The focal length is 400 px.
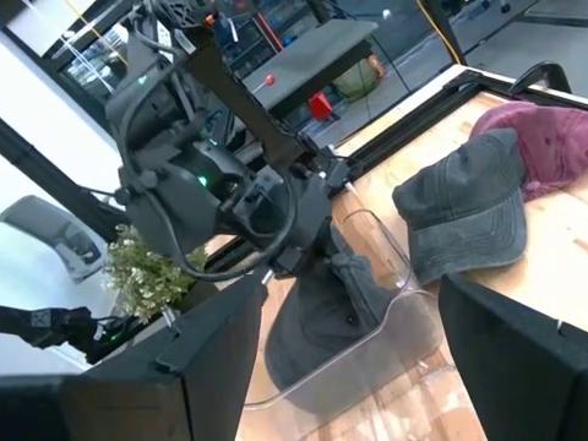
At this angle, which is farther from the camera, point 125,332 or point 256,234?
point 125,332

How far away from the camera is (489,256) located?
41.5 cm

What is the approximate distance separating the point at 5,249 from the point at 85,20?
6.308ft

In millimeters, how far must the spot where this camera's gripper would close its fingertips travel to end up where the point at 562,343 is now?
52

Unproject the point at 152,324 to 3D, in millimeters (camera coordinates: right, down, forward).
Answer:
(-310, 228, 895)

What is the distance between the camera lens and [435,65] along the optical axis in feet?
10.338

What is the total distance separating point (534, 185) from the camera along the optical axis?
468mm

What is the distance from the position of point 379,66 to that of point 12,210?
307.9cm

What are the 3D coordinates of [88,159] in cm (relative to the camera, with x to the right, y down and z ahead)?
(-172.8, -51.2, 346.0)

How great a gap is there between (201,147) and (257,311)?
26.7 centimetres

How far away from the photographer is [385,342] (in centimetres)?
37.4

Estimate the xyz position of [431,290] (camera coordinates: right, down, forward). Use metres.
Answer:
(0.162, 0.082, 0.454)

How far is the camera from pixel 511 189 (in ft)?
1.539

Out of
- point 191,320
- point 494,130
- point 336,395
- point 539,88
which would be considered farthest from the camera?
point 539,88

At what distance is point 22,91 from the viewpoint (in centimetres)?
322.1

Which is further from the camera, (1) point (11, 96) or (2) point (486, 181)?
(1) point (11, 96)

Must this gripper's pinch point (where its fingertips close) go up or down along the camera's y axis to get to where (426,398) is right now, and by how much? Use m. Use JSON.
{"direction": "down", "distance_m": 0.157}

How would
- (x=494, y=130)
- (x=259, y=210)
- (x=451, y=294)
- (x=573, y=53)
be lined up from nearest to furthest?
(x=451, y=294), (x=259, y=210), (x=494, y=130), (x=573, y=53)

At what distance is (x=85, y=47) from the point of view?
134.85 inches

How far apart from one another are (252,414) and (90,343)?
0.612m

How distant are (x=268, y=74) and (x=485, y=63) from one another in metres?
2.028

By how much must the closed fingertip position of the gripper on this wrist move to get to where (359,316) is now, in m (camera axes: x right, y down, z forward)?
(0.045, 0.073, 0.268)

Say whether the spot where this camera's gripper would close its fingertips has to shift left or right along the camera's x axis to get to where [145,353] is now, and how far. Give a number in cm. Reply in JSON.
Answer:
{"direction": "left", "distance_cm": 4.1}

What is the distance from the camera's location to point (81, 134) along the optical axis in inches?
137.34

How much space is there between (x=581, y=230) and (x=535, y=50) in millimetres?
2577

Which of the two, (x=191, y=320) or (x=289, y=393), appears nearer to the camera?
(x=191, y=320)

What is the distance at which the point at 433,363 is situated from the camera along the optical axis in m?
0.404
